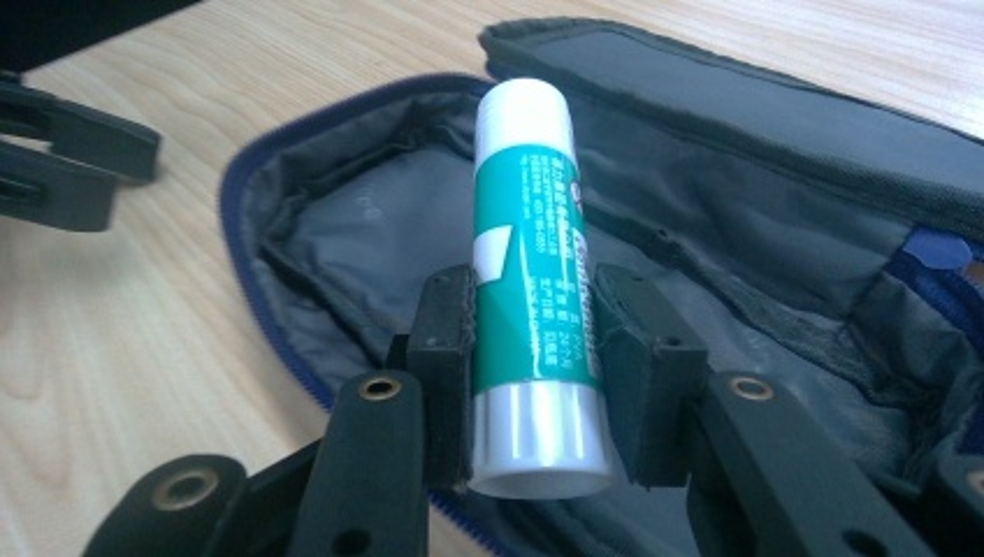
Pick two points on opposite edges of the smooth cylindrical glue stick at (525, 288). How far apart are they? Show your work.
Actual span ≈ 2.0 cm
Opposite edges: (476, 288), (588, 288)
Apparent span = 588 − 476 = 112 px
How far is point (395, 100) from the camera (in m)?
0.203
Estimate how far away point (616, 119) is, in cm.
18.9
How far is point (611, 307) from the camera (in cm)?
8.4
